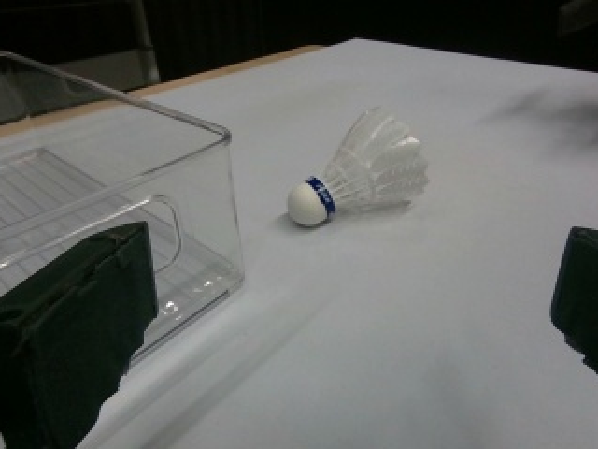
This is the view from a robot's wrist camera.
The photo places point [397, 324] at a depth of 0.182 m.
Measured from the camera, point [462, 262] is 0.216 m away.
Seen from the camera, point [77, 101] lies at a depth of 0.252 m.
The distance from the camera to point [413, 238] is 0.234 m.
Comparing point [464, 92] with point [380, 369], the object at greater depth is point [464, 92].
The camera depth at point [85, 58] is 1.512 m.
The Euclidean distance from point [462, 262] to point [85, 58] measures 1.682 m.
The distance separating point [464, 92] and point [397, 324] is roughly 0.365 m.
